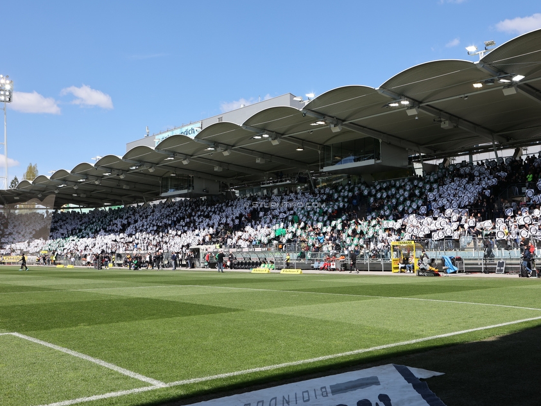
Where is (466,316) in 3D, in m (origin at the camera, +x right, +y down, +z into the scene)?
(4.00, 2.31, 10.26)

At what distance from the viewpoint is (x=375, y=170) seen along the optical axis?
43447 millimetres

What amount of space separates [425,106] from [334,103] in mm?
5509

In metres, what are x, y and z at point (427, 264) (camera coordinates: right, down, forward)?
(8.53, 3.36, 27.31)

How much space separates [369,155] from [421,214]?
687 cm

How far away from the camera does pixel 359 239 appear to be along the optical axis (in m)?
36.8

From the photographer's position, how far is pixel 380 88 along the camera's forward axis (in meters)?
28.1

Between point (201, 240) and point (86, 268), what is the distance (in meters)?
11.0

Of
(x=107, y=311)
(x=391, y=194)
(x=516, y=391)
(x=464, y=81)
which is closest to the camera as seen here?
(x=516, y=391)

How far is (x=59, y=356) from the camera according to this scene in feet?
23.1

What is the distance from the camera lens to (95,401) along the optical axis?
497 cm

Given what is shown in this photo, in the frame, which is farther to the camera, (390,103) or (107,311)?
(390,103)

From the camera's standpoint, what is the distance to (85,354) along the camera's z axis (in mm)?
7123

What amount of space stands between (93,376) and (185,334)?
2.81 meters

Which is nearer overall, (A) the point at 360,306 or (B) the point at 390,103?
(A) the point at 360,306

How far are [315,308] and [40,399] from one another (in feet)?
25.6

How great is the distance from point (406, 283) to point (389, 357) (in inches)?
572

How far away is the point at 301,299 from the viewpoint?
14.6 metres

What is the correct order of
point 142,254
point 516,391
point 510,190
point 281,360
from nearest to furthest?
point 516,391 → point 281,360 → point 510,190 → point 142,254

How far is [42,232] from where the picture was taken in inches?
2461

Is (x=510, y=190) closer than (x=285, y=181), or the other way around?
(x=510, y=190)

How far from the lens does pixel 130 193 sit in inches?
2780

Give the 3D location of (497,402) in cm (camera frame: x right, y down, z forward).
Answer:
(207, 182, 457)
